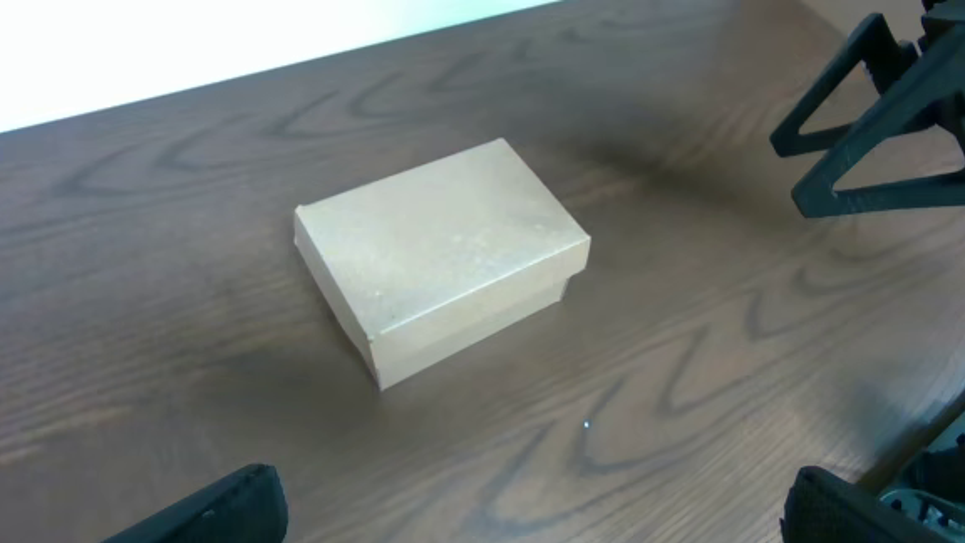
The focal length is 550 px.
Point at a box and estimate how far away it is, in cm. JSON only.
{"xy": [446, 248], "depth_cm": 42.4}
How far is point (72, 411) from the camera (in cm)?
42.0
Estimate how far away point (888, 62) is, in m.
0.279
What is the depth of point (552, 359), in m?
0.508
